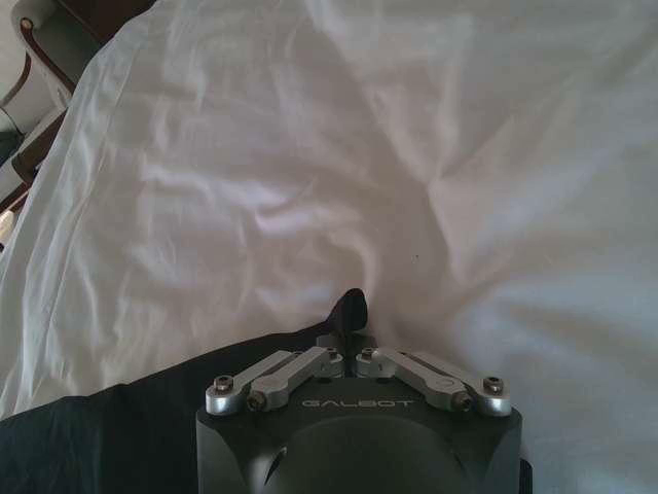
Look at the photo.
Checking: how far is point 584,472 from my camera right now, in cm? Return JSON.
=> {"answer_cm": 13.3}
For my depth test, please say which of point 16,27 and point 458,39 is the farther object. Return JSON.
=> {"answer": "point 16,27"}
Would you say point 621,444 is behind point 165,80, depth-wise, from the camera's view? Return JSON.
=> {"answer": false}
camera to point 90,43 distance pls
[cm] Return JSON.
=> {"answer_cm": 270.5}
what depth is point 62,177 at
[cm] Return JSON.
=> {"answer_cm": 75.2}
